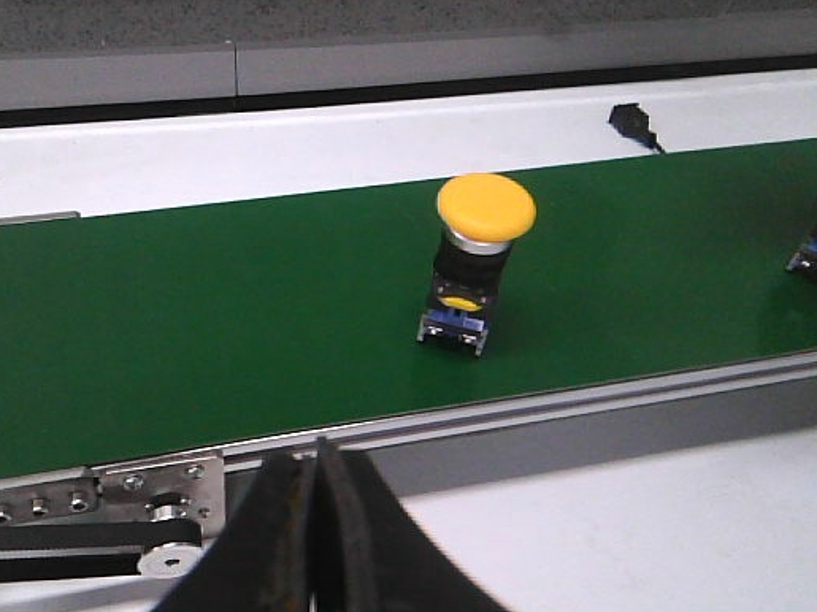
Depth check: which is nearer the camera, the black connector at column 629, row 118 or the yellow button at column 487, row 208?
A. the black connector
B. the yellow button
B
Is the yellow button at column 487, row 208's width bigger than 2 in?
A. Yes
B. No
B
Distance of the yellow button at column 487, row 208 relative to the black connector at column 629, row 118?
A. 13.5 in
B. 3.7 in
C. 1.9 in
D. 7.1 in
A
